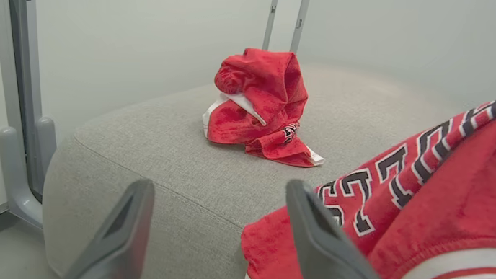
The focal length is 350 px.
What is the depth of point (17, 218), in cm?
79.0
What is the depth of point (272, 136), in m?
0.425
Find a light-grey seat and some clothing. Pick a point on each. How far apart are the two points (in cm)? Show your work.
Light-grey seat: at (143, 142), depth ~ 45.2 cm
Clothing: at (252, 117), depth ~ 42.9 cm
Gap across the image ~ 14.2 cm
Depth gap = 45.2 - 42.9 = 2.3 cm
Total distance = sqrt(gap across the image**2 + depth gap**2) = sqrt(14.2**2 + 2.3**2) = 14.4 cm
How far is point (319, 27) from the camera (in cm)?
140.5
